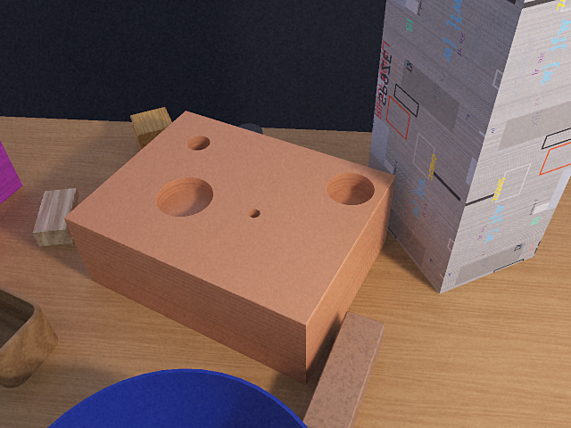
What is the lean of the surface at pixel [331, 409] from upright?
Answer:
around 90°
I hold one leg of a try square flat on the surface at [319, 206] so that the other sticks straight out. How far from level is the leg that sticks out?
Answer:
around 90°
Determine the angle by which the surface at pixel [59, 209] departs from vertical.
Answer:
around 90°
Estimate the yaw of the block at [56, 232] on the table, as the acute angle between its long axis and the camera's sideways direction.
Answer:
around 83°
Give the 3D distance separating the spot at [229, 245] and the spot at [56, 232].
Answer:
around 7 inches
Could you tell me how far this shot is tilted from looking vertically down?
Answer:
around 45°
